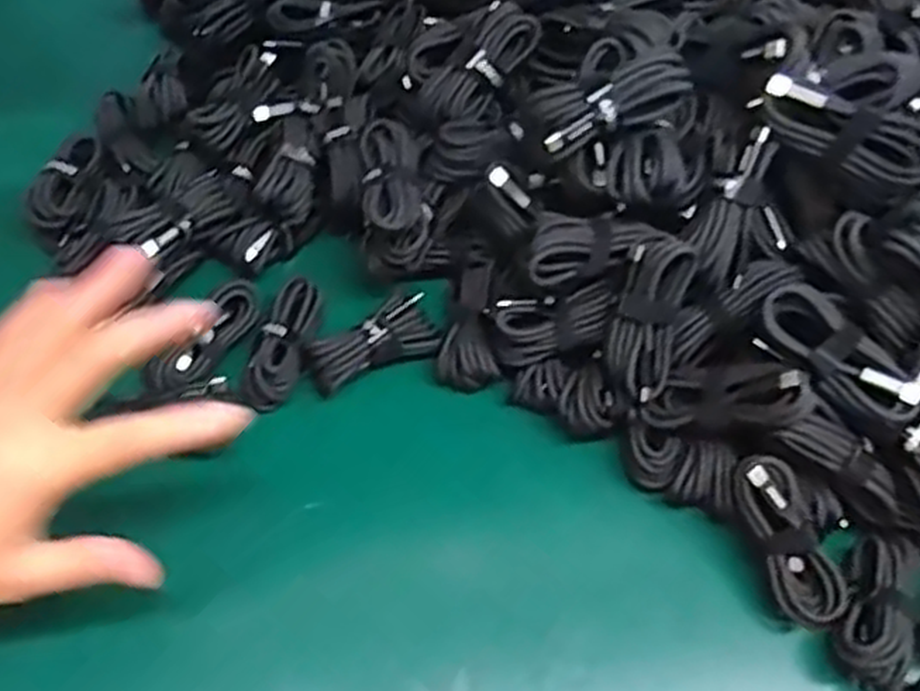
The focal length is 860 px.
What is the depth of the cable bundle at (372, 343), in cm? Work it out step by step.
Opposite edges: (311, 378), (432, 317)
Real size ~ 7.5 cm
Size in the image = sqrt((432 - 311)**2 + (378 - 317)**2) = 136 px
Depth = focal length * real size / size in the image = 860 * 7.5 / 136 = 47.4 cm
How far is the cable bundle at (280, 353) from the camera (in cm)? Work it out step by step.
Opposite edges: (307, 279), (258, 411)
Real size ~ 7.9 cm
Size in the image = sqrt((307 - 258)**2 + (411 - 279)**2) = 141 px
Depth = focal length * real size / size in the image = 860 * 7.9 / 141 = 48.2 cm
